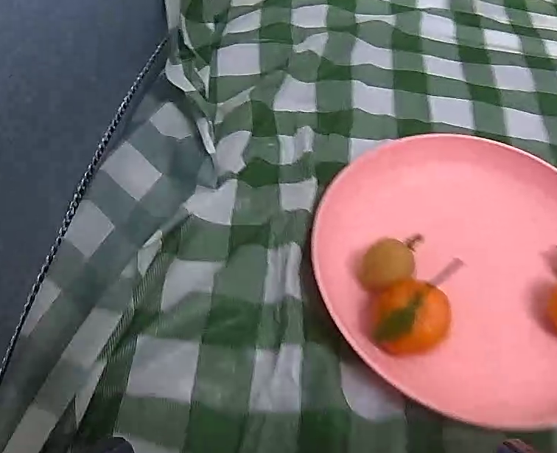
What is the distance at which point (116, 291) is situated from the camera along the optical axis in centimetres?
27.2

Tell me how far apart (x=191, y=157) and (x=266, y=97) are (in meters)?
0.081

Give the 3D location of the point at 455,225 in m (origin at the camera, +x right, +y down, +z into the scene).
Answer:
(0.109, -0.002, 0.326)

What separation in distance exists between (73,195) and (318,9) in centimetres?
28.8

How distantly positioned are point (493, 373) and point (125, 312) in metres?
0.190

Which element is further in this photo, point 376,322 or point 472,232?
point 472,232

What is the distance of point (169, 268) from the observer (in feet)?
0.957

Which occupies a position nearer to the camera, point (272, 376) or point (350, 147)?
point (272, 376)

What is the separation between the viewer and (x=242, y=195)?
0.334 m

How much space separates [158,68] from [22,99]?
15.4 cm

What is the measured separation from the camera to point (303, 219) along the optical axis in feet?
1.041

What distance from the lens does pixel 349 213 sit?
1.038 feet

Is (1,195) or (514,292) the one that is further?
(514,292)

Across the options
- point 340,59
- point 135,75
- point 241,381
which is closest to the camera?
point 241,381

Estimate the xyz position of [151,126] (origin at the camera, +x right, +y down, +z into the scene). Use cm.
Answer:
(-8.8, -7.0, 36.9)

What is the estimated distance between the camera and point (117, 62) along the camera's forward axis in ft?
1.093

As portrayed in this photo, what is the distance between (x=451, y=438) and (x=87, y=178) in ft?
0.816

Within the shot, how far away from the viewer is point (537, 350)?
10.63 inches

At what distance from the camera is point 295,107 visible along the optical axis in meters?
0.397

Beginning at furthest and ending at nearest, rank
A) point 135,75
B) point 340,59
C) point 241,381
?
1. point 340,59
2. point 135,75
3. point 241,381

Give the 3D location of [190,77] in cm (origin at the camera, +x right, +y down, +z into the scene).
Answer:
(-6.5, -11.0, 39.2)

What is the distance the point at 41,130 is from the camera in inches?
10.35

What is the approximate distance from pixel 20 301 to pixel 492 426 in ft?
0.768
